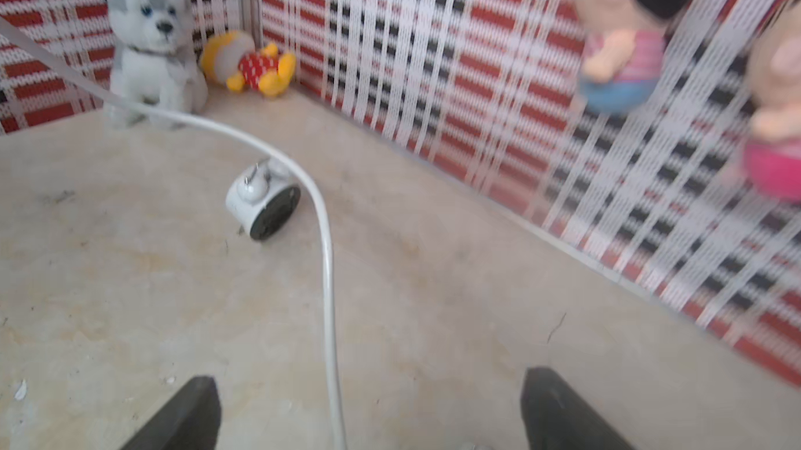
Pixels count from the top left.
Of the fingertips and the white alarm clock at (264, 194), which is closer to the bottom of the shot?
the fingertips

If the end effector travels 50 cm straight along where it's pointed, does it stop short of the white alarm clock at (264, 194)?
no

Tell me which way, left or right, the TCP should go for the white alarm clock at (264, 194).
left

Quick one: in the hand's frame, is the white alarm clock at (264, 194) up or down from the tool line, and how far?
11.8 cm down

